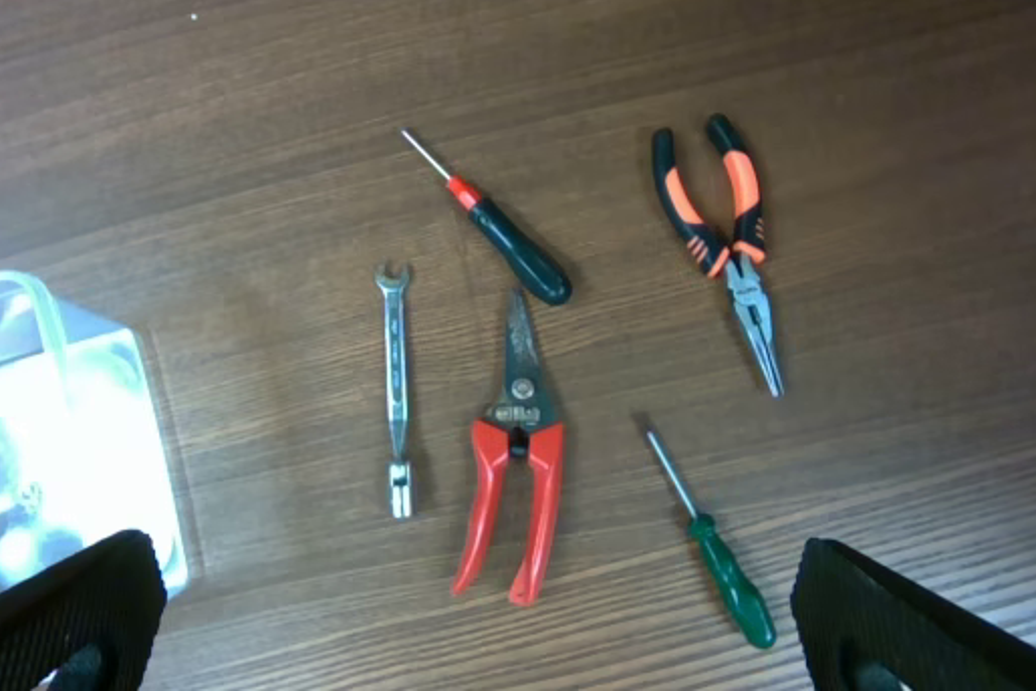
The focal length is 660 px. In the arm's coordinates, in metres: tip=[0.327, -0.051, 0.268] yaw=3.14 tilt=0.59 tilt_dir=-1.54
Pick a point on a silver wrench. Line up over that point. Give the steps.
Silver wrench: at (390, 285)
Going straight down, the gripper lands at: (490, 470)
Offset right in the picture ~ -0.059 m
Offset up in the picture ~ 0.107 m
Picture right, in the arm's axes = (cos(yaw), sin(yaw)) = (cos(3.14), sin(3.14)) = (-1.000, 0.002)
Picture up, in the arm's axes = (-sin(yaw), cos(yaw)) = (-0.002, -1.000)
Move = offset right * picture right + offset up * picture up = -0.059 * (-1.000, 0.002) + 0.107 * (-0.002, -1.000) = (0.059, -0.107) m
New position = tip + move = (0.327, -0.051) + (0.059, -0.107) = (0.386, -0.158) m
Length of the move = sqrt(0.059**2 + (-0.107)**2) = 0.122 m
Already lined up (within 0.02 m)? 0.122 >= 0.02, so no
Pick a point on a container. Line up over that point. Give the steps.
Container: at (5, 466)
Going straight down, the gripper lands at: (490, 470)
Offset right in the picture ~ -0.291 m
Offset up in the picture ~ -0.001 m
Picture right, in the arm's axes = (cos(yaw), sin(yaw)) = (cos(3.14), sin(3.14)) = (-1.000, 0.002)
Picture up, in the arm's axes = (-sin(yaw), cos(yaw)) = (-0.002, -1.000)
Move = offset right * picture right + offset up * picture up = -0.291 * (-1.000, 0.002) + (-0.001) * (-0.002, -1.000) = (0.291, 0.000) m
New position = tip + move = (0.327, -0.051) + (0.291, 0.000) = (0.618, -0.051) m
Length of the move = sqrt(0.291**2 + 0.000**2) = 0.291 m
Already lined up (within 0.02 m)? 0.291 >= 0.02, so no
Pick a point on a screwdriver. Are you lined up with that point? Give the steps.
Screwdriver: at (543, 277)
Going straight down, the gripper lands at: (490, 470)
Offset right in the picture ~ 0.030 m
Offset up in the picture ~ 0.108 m
Picture right, in the arm's axes = (cos(yaw), sin(yaw)) = (cos(3.14), sin(3.14)) = (-1.000, 0.002)
Picture up, in the arm's axes = (-sin(yaw), cos(yaw)) = (-0.002, -1.000)
Move = offset right * picture right + offset up * picture up = 0.030 * (-1.000, 0.002) + 0.108 * (-0.002, -1.000) = (-0.030, -0.108) m
New position = tip + move = (0.327, -0.051) + (-0.030, -0.108) = (0.297, -0.159) m
Length of the move = sqrt((-0.030)**2 + (-0.108)**2) = 0.112 m
Lined up (within 0.02 m)? 0.112 >= 0.02, so no
